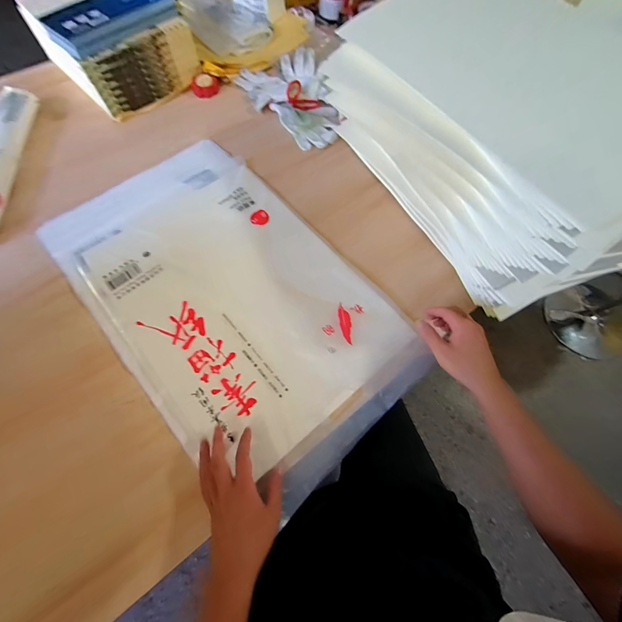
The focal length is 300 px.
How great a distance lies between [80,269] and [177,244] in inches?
7.02

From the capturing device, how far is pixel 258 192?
0.625 m

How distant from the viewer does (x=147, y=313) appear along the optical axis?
514mm

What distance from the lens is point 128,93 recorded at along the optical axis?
2.286ft

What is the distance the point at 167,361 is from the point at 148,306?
10.9 cm

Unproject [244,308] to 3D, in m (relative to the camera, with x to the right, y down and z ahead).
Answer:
(-0.116, -0.005, 0.516)

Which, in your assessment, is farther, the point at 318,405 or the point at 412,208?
the point at 412,208

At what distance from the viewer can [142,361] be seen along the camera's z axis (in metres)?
0.488

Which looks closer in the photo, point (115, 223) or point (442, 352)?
point (442, 352)

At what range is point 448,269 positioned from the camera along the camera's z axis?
576mm

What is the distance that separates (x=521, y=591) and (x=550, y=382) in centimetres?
80.1

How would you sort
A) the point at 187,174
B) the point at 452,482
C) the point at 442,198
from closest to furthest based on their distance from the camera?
the point at 442,198
the point at 187,174
the point at 452,482

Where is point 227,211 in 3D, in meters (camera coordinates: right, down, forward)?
(-0.170, -0.203, 0.605)

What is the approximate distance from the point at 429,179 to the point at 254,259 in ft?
1.091

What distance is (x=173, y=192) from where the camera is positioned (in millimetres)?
626

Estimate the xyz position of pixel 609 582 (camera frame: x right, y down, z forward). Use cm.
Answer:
(32.2, 29.3, 32.1)

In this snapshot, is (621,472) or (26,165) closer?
(26,165)

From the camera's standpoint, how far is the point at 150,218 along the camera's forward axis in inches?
23.44

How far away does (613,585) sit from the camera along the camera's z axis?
31.8cm

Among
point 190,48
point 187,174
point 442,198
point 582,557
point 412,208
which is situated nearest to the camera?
point 582,557

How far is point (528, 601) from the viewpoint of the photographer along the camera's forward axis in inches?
39.37

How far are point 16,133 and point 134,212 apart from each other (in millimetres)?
328

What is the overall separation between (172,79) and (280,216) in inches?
19.56
